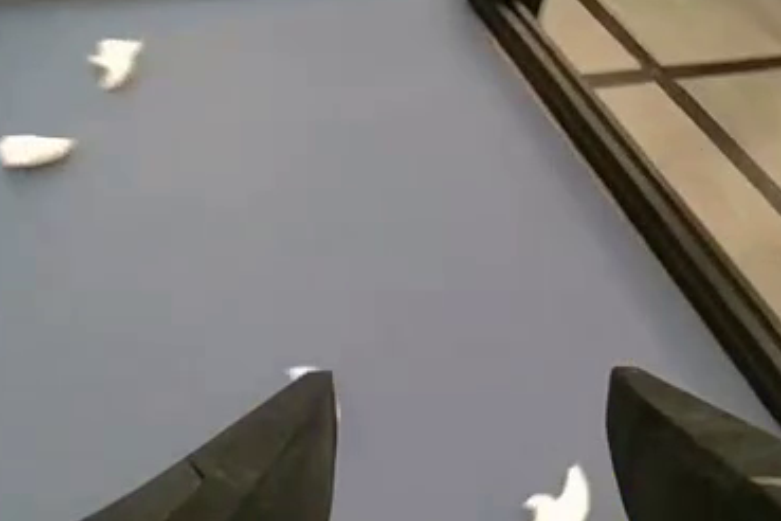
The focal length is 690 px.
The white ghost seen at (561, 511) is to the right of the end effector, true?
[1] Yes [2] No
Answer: 1
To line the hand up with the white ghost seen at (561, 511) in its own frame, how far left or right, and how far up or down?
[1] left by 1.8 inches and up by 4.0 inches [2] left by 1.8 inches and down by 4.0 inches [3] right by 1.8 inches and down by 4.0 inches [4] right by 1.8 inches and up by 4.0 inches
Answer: 3
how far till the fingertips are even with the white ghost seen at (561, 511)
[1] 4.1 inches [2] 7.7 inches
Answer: 1
